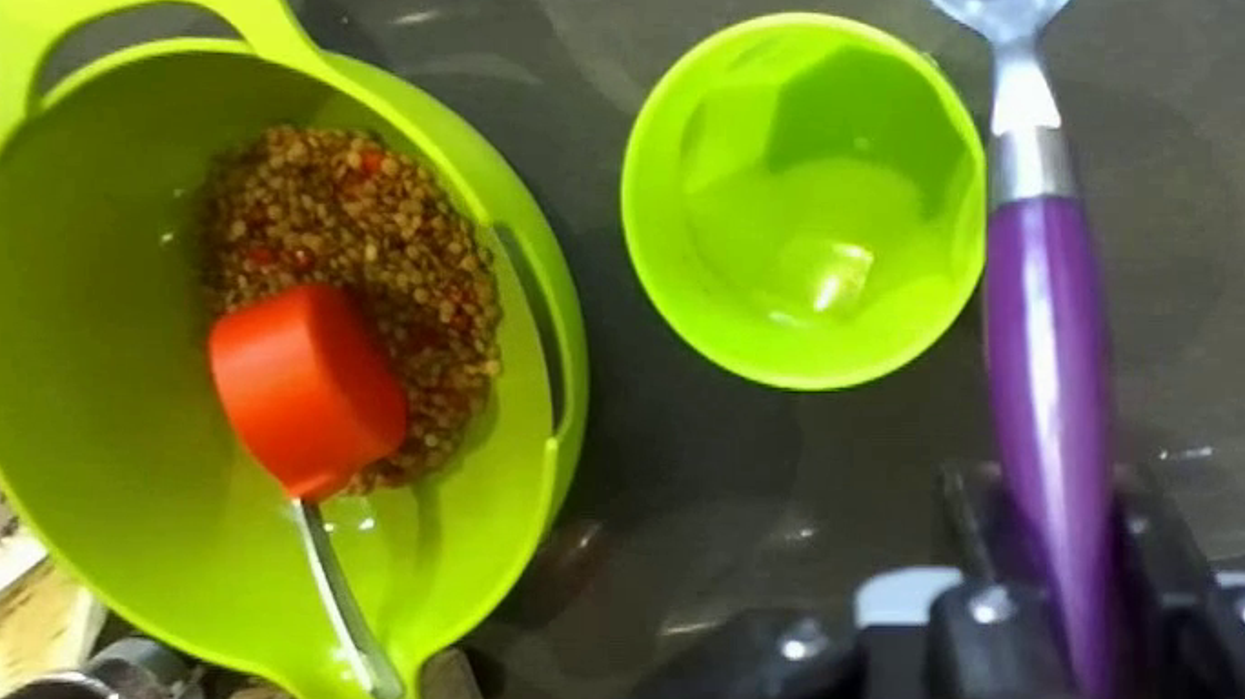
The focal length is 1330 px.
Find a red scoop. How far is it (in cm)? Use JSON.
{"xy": [308, 386], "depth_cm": 39.7}
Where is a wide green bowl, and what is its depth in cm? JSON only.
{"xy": [146, 501], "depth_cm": 43.0}
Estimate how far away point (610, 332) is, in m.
0.444
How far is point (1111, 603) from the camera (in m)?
0.156
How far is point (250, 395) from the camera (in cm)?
39.7
